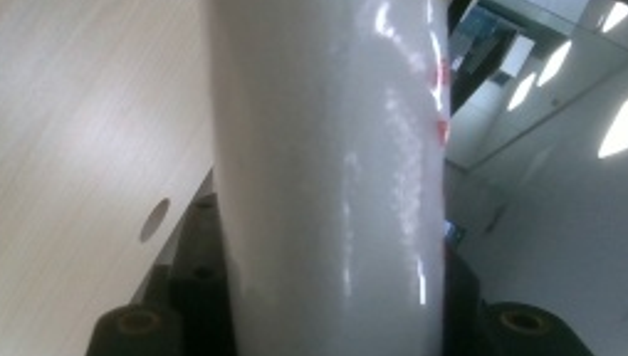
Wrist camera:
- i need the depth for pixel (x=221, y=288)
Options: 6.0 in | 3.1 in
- 3.1 in
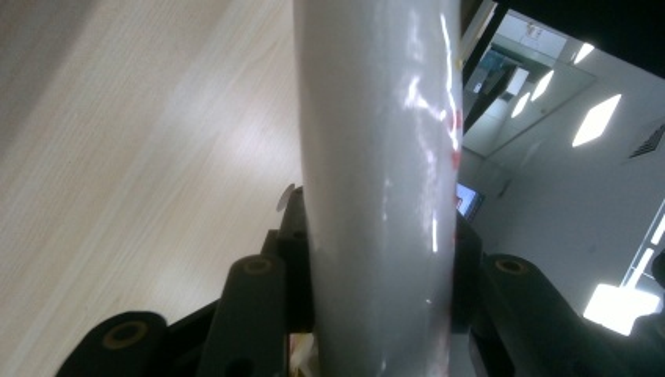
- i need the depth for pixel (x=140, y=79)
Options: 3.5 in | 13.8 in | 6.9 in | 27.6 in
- 6.9 in
